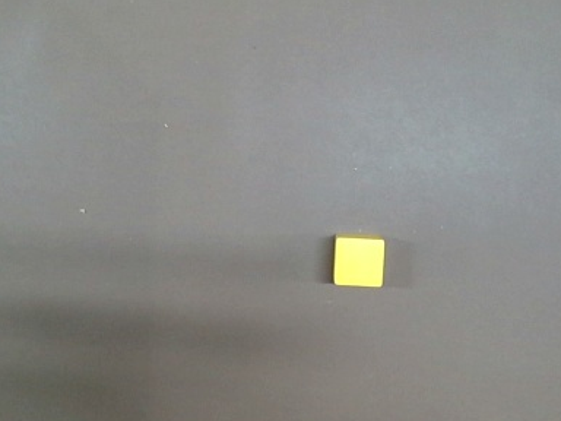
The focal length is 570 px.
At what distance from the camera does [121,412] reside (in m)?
0.658

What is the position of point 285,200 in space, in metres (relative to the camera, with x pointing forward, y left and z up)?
(0.630, -0.006, 0.010)

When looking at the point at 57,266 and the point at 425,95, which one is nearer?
the point at 425,95

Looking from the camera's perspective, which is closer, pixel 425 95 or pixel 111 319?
pixel 425 95

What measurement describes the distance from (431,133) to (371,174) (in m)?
0.078

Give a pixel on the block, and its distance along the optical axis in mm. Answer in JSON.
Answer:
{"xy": [358, 263], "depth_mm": 582}

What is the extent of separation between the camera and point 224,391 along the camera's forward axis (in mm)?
646

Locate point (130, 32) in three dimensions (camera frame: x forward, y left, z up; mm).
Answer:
(638, 163, 193)

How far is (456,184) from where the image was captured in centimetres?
61.3

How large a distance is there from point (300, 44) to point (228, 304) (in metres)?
0.297

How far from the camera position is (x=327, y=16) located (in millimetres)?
618

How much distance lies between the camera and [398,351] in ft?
2.053

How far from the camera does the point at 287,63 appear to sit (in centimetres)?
62.4

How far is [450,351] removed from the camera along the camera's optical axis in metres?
0.620

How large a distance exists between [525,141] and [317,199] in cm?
23.3

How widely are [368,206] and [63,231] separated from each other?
0.347m

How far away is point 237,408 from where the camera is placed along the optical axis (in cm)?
64.6
